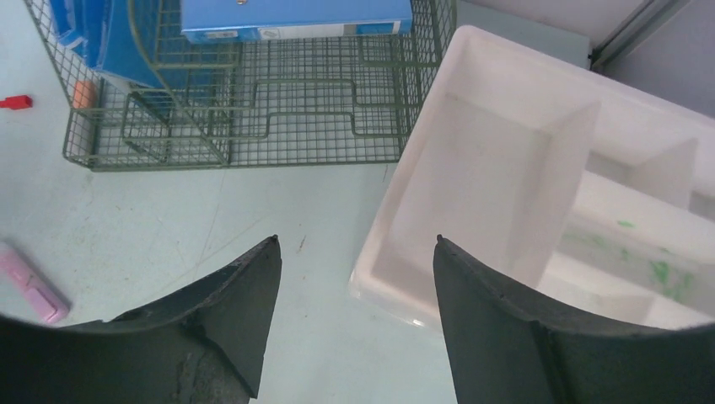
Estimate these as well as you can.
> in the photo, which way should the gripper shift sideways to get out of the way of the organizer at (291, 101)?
Right
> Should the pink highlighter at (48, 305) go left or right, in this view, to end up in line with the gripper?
Right
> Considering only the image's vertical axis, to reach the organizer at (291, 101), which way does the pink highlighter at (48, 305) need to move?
Up
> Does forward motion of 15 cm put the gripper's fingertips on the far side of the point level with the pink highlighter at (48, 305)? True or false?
True
